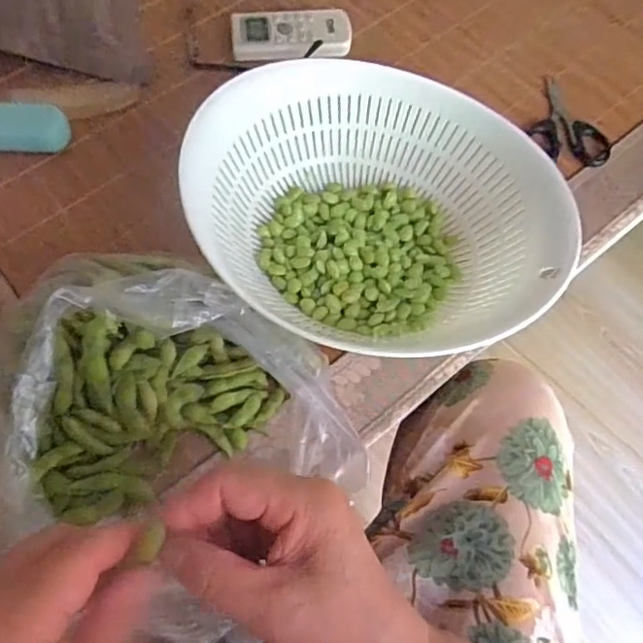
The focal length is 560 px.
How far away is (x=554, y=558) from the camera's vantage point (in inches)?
16.49

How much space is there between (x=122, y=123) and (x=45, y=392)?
315mm

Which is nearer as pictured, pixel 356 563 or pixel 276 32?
pixel 356 563

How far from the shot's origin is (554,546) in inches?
16.61

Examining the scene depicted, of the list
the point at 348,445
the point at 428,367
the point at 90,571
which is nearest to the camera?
the point at 90,571

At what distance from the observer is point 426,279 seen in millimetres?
469

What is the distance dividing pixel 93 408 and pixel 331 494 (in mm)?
222

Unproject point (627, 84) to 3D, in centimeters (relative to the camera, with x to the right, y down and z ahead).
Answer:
(31.0, -24.0, 61.8)

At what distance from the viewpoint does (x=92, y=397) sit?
0.386 meters

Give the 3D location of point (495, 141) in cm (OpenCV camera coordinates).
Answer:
(13.7, -14.1, 46.9)

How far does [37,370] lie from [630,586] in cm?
90.6

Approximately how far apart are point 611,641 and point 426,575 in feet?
1.963

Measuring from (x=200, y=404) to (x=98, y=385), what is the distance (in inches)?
2.91

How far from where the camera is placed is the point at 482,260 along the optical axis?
1.547 ft

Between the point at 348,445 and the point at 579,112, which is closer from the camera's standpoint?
the point at 348,445

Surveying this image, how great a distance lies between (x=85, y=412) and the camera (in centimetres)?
38.3

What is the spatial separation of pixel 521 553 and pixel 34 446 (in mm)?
350

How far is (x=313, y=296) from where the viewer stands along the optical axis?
445 millimetres

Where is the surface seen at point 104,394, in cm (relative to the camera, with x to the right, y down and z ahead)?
(-15.3, 5.2, 38.4)

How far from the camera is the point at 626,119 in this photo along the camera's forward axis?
590 millimetres

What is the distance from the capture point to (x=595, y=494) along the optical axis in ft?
2.923

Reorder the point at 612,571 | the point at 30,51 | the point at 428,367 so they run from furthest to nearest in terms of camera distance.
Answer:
the point at 612,571 → the point at 30,51 → the point at 428,367

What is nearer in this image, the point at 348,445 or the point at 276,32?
the point at 348,445
